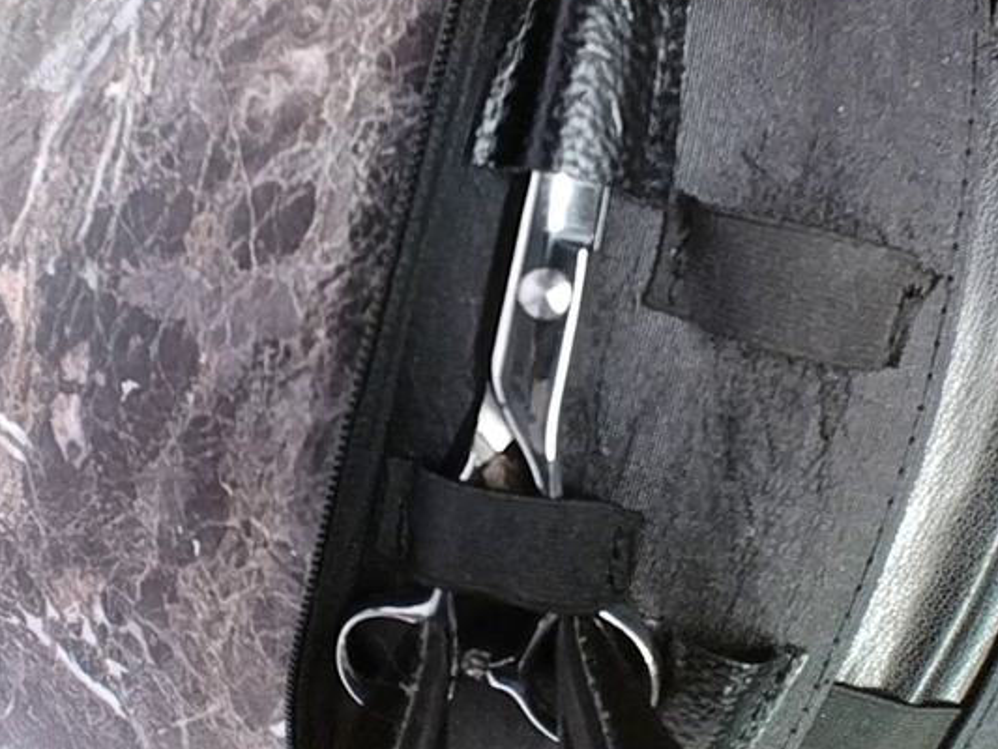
As seen in the photo, from the gripper the glossy leather sheath is off to the right.
camera-frame move from the glossy leather sheath at pixel (600, 23) to the elastic strap at pixel (504, 536): 0.014m left, 0.076m down and 0.001m forward
